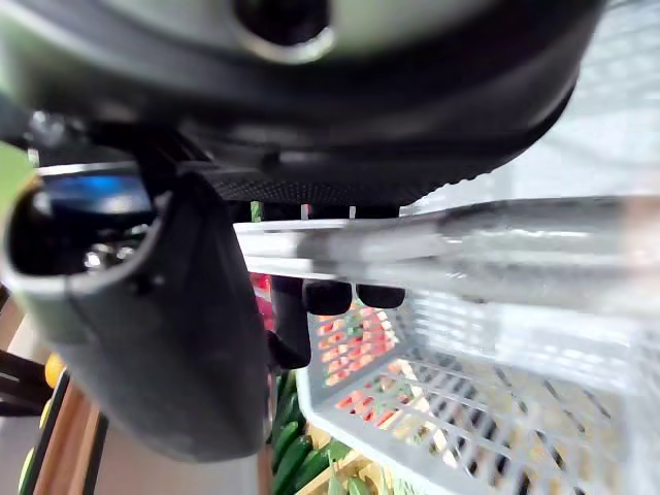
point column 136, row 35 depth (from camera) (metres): 0.036
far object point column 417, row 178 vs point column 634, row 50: point column 634, row 50
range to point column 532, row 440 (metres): 0.231
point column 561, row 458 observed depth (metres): 0.213
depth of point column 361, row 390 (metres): 0.302
